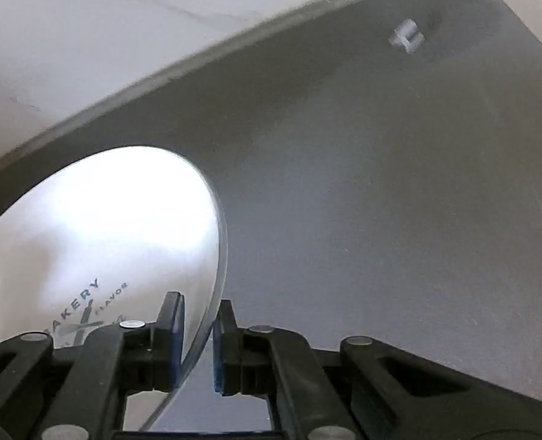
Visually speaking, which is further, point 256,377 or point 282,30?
point 282,30

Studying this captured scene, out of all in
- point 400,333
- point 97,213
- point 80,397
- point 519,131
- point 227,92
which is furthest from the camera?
point 227,92

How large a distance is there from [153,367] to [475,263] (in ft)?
0.682

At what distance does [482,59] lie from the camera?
0.301 metres

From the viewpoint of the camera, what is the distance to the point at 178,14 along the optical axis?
30.1 centimetres

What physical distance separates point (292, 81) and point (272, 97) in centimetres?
2.0

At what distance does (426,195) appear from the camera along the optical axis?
273 mm

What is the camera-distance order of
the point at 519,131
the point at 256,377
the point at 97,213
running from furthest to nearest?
the point at 519,131, the point at 97,213, the point at 256,377

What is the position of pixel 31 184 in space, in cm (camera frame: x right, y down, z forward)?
(-22.3, -3.2, 38.2)

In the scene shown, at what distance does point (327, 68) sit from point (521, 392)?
270 mm

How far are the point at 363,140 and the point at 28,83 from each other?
0.264 meters

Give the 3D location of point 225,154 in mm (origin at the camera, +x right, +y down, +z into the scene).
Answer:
(-34, -50, 339)

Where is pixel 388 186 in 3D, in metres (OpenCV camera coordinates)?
(0.076, -0.021, 0.284)

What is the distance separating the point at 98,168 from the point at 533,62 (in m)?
0.307

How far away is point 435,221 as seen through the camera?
263 millimetres

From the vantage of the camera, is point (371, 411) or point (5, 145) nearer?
point (371, 411)

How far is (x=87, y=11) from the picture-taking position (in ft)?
0.914

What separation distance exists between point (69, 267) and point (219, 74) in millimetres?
212

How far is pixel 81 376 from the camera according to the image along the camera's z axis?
0.231ft

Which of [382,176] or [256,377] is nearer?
[256,377]

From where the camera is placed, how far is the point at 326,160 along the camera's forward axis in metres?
0.308

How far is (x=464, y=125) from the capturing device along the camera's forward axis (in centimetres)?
28.4

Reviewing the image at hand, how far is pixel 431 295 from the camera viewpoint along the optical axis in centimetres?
24.5
